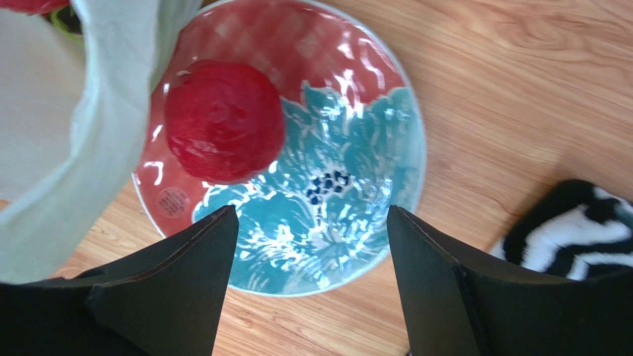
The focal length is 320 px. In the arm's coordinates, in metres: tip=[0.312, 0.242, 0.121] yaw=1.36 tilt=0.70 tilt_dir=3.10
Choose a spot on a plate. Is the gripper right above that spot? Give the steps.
Plate: at (346, 171)
Where the gripper would land: (330, 176)
Gap right in the picture ≈ 0.011 m
Gap up in the picture ≈ 0.004 m
Picture right, in the arm's axes = (cos(yaw), sin(yaw)) = (cos(1.36), sin(1.36)) = (0.209, 0.978)
Picture up, in the arm's axes = (-sin(yaw), cos(yaw)) = (-0.978, 0.209)
Move = gap right × picture right + gap up × picture up = 0.011 × (0.209, 0.978) + 0.004 × (-0.978, 0.209) = (-0.002, 0.012) m
Target = tip + move = (0.312, 0.242) + (-0.002, 0.012) = (0.310, 0.254) m
Length of the move = √((-0.002)² + 0.012²) = 0.012 m
Lined up (within 0.02 m)? 0.012 < 0.02, so yes
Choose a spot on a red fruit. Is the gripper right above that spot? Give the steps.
Red fruit: at (225, 125)
Where the gripper would land: (330, 176)
Gap right in the picture ≈ -0.048 m
Gap up in the picture ≈ 0.040 m
Picture right, in the arm's axes = (cos(yaw), sin(yaw)) = (cos(1.36), sin(1.36)) = (0.209, 0.978)
Picture up, in the arm's axes = (-sin(yaw), cos(yaw)) = (-0.978, 0.209)
Move = gap right × picture right + gap up × picture up = -0.048 × (0.209, 0.978) + 0.040 × (-0.978, 0.209) = (-0.049, -0.039) m
Target = tip + move = (0.312, 0.242) + (-0.049, -0.039) = (0.263, 0.203) m
Length of the move = √((-0.049)² + (-0.039)²) = 0.063 m
Lined up (within 0.02 m)? 0.063 ≥ 0.02, so no
